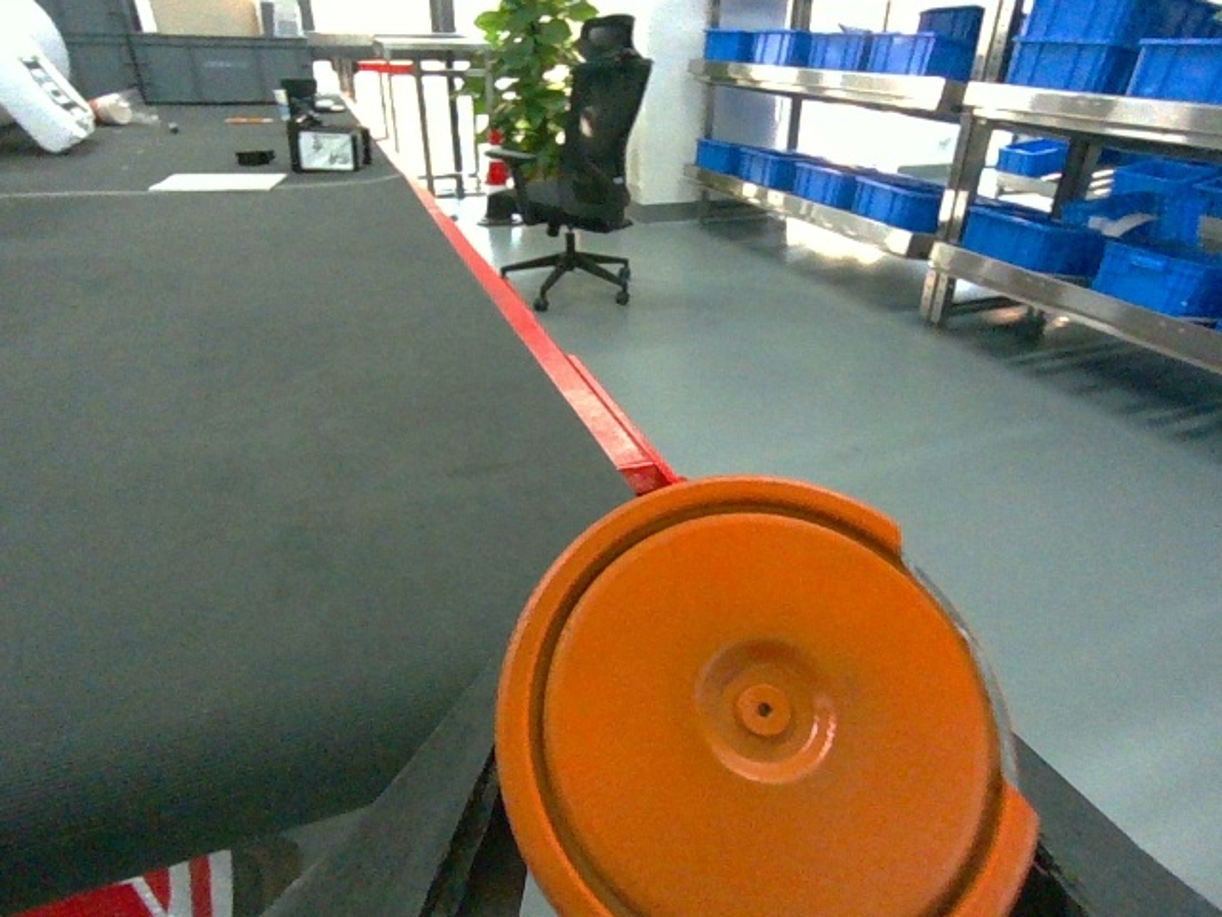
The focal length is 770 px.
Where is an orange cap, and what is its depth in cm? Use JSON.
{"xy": [749, 725], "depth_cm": 6.5}
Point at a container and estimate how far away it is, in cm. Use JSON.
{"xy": [1104, 75], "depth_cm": 231.6}
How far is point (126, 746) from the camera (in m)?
0.35
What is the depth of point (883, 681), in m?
0.07
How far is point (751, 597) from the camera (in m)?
0.07
